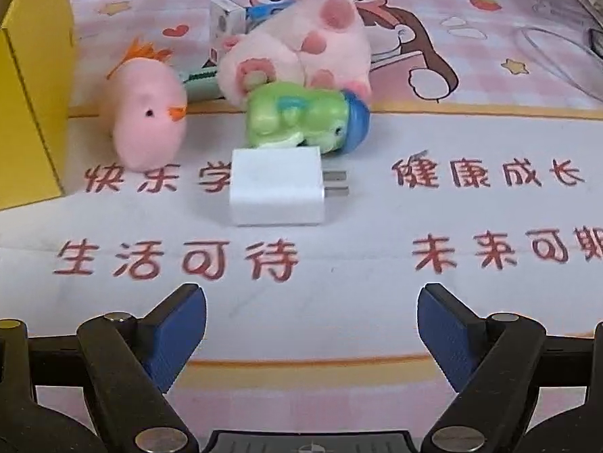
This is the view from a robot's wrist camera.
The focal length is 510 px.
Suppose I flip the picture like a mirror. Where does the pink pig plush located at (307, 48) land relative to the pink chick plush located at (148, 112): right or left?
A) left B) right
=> A) left
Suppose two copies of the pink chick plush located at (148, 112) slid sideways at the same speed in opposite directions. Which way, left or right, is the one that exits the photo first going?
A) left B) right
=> A) left
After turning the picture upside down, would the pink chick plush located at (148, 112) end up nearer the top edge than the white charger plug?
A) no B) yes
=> A) no
